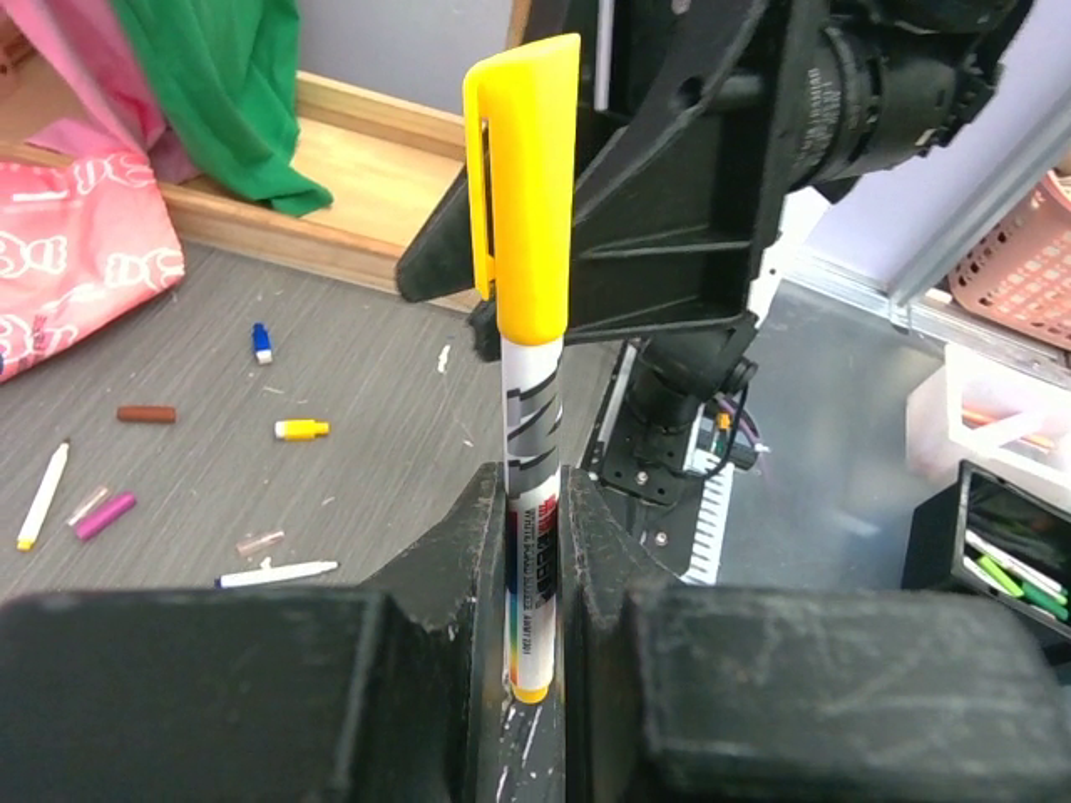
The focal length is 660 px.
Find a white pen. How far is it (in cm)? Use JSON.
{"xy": [35, 519], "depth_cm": 45.3}
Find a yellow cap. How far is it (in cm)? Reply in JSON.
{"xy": [519, 91], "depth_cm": 7.8}
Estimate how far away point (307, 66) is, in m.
0.802
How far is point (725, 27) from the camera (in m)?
0.153
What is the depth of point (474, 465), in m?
0.556
